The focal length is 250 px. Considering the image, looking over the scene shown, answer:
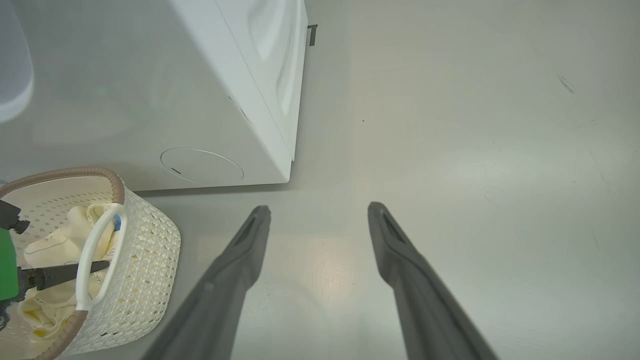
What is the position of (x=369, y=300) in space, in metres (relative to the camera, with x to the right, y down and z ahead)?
(0.062, 0.148, 0.298)

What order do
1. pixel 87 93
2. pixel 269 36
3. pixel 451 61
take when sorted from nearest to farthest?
1. pixel 87 93
2. pixel 269 36
3. pixel 451 61

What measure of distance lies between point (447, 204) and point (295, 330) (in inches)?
9.97

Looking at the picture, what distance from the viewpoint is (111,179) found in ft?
0.912

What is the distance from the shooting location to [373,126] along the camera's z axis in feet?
1.357

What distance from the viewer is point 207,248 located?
36.9 cm

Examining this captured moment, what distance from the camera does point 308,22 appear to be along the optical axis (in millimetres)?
582

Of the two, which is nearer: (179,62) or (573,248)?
(179,62)

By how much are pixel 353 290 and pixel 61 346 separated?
286mm

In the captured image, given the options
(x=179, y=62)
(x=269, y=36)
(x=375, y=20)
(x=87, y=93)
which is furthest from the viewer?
(x=375, y=20)

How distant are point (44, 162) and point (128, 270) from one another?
0.728 feet

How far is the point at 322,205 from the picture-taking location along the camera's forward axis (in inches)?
14.41

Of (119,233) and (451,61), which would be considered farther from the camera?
(451,61)

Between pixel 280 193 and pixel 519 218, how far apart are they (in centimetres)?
32.5

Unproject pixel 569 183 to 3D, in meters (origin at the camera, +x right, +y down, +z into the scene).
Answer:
(0.329, 0.008, 0.312)

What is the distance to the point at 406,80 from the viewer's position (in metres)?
0.446

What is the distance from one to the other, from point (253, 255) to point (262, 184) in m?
0.324

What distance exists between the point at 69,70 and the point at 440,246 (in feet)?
1.341

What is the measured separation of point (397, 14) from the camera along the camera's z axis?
53.7cm

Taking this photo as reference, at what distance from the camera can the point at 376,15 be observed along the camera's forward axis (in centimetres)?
54.9

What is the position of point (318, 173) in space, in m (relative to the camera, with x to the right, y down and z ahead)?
(0.000, -0.007, 0.393)

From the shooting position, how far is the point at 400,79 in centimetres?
44.9

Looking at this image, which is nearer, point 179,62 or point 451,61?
point 179,62
